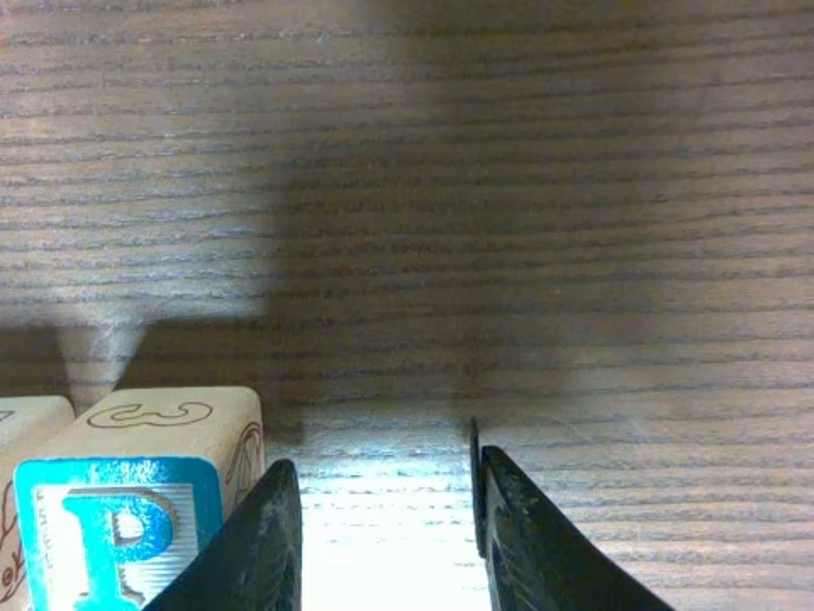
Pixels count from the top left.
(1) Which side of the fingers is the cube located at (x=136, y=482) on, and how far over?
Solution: Left: 3.4cm
